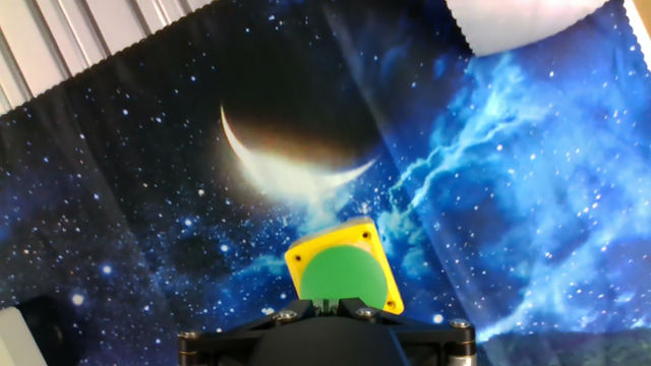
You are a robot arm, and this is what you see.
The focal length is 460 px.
Prompt: distance camera the spot at pixel 511,89
A rough figure will do.
Response: Roughly 38 centimetres.

Prompt: Kindly provide the distance between the spot at pixel 563,85 and the spot at pixel 243,87. A rough figure will do.
Response: Roughly 27 centimetres.

Prompt: The spot at pixel 243,87 or the spot at pixel 369,298: which one is farther away from the camera?
Response: The spot at pixel 243,87.

Prompt: How far are the spot at pixel 511,89 and the spot at pixel 183,316 from each other? A rough figure will do.
Response: Roughly 34 centimetres.

Prompt: Quick one: depth of the spot at pixel 183,316? A rough figure will do.
Response: Roughly 40 centimetres.

Prompt: The spot at pixel 511,258 and the spot at pixel 408,292: distance? A rough figure will do.
Response: Roughly 9 centimetres.

